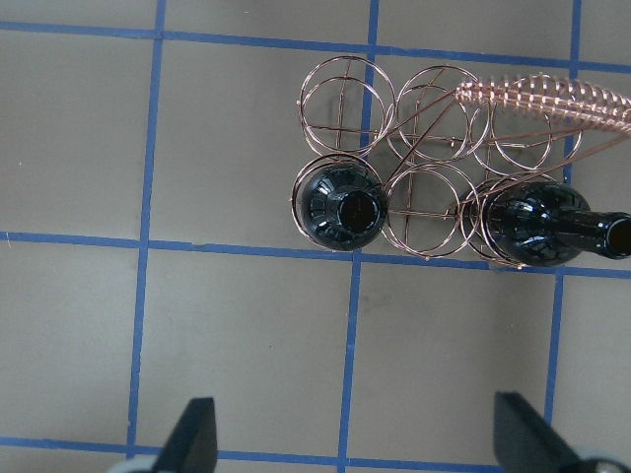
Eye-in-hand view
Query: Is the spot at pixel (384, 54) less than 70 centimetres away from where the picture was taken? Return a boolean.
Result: True
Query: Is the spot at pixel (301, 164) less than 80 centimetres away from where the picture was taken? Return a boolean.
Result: True
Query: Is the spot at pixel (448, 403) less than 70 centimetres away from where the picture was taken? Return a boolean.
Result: True
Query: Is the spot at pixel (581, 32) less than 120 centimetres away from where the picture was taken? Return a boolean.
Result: True
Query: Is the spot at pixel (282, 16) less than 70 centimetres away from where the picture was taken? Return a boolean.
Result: True
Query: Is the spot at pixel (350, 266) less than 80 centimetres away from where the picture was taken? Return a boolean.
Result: True
